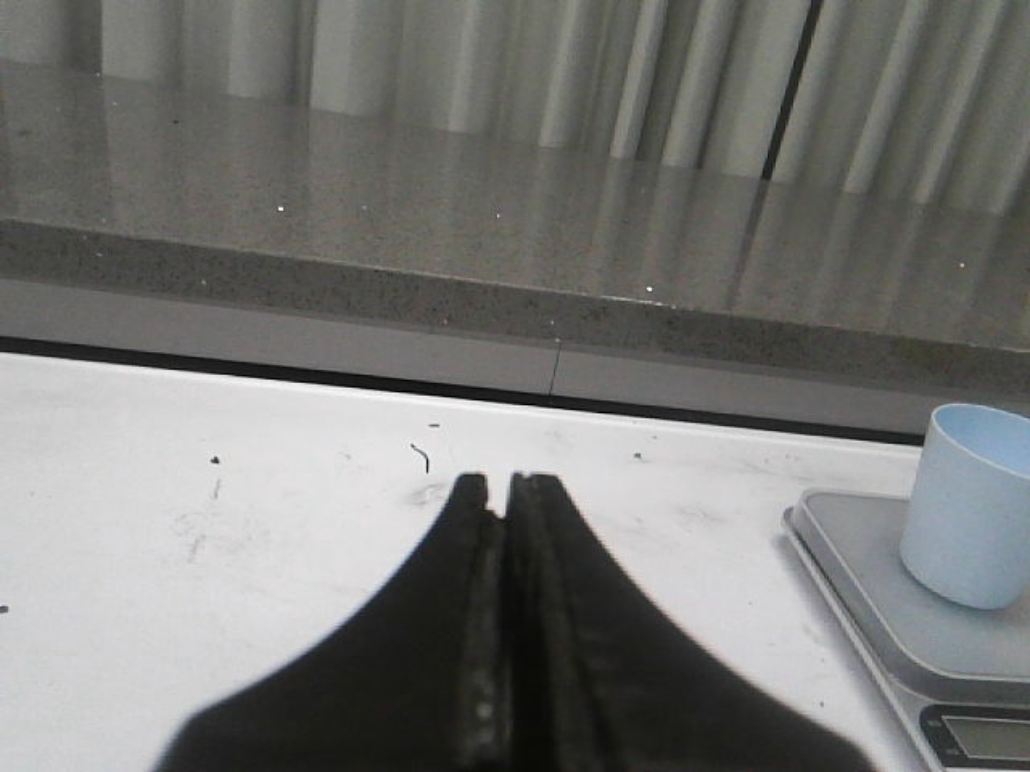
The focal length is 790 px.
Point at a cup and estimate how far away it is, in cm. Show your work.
Position in the image: (968, 523)
Edge pixels: (964, 404), (964, 603)
Size in the image = 603 - 404 = 199 px
True size: about 10.2 cm
Depth = focal length * true size / size in the image = 790 * 10.2 / 199 = 40.5 cm
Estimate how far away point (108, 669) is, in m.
0.33
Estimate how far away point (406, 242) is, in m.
0.62
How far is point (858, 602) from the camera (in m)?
0.40
